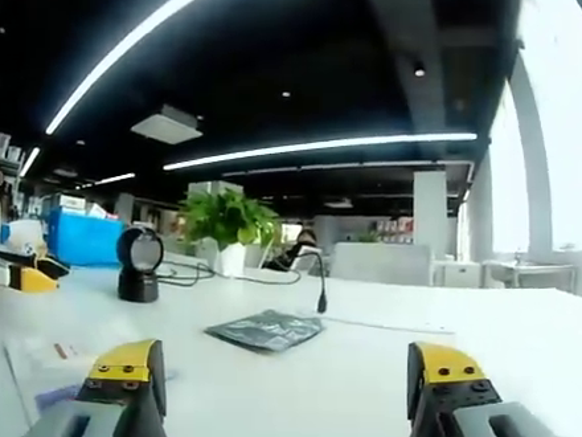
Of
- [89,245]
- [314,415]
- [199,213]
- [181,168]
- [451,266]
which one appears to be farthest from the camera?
[181,168]

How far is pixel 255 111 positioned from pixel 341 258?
307.7 cm

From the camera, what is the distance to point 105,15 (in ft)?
5.62

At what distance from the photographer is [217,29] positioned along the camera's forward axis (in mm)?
2185

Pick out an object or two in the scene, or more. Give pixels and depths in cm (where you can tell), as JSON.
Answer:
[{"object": "table", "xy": [545, 362]}, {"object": "scanner", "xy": [138, 264], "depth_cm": 44.4}, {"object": "dark pack", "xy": [265, 331], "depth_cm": 36.9}]

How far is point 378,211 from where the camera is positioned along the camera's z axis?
18.267ft

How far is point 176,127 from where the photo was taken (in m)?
3.91

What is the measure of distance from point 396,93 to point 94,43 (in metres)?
3.57

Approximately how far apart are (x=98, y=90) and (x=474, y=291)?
4542mm

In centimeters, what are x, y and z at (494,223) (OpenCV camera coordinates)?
(286.6, 8.5, 322.1)

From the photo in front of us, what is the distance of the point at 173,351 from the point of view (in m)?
0.27

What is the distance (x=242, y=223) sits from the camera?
36.95 inches

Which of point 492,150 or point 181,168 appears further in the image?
point 181,168

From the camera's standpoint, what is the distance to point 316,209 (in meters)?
5.82

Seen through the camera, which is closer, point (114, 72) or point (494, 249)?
point (114, 72)

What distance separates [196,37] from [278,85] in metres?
1.17

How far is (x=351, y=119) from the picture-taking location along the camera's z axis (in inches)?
145.31

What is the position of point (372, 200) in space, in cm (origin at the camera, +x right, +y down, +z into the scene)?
(168.4, -36.5, 564.4)
